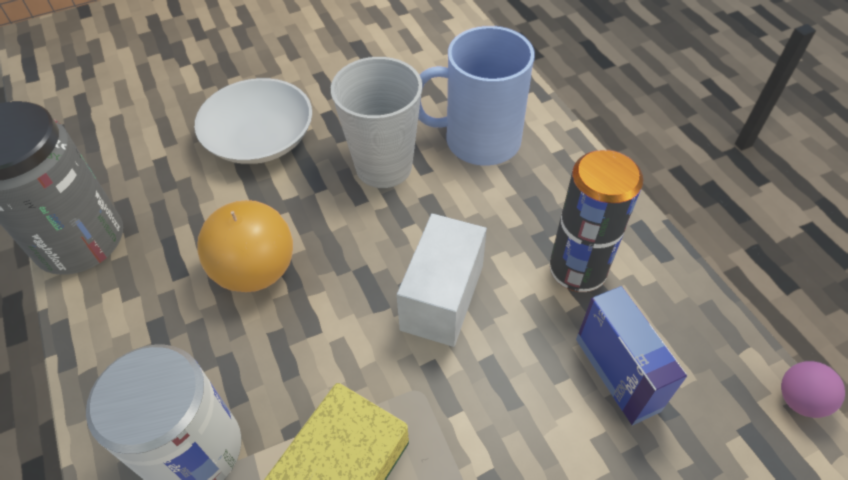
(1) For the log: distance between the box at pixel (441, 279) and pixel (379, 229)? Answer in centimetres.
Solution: 12.9 cm
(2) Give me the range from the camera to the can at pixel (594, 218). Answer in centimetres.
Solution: 50.0 cm
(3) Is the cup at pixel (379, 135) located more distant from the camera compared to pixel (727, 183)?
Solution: No
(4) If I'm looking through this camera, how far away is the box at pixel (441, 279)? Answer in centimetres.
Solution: 52.6 cm
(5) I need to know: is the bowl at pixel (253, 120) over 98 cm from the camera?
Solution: No
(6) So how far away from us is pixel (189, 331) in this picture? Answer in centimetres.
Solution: 57.1 cm
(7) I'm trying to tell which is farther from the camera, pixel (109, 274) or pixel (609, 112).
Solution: Pixel (609, 112)
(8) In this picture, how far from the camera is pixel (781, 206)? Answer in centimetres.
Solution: 181.2 cm
